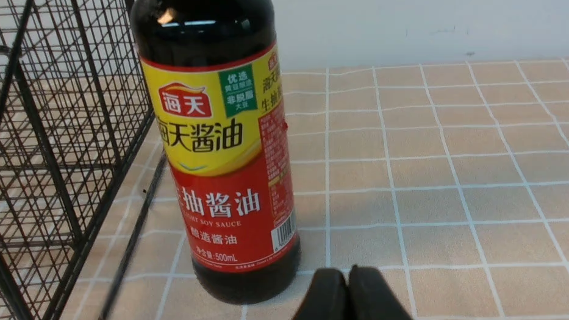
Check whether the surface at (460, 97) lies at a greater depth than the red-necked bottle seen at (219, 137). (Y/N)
Y
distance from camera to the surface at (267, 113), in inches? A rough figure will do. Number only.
10
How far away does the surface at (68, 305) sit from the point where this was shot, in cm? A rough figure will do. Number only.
37
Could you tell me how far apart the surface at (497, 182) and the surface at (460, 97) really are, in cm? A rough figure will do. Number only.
14
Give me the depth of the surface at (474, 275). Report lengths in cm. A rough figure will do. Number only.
36
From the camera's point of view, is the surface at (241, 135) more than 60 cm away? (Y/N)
N
